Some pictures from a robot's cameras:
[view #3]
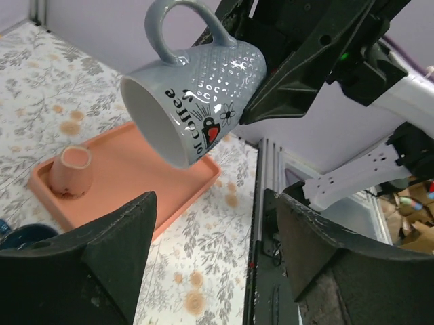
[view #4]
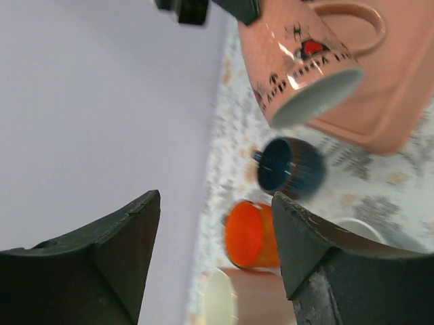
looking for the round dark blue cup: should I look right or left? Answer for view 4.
Right
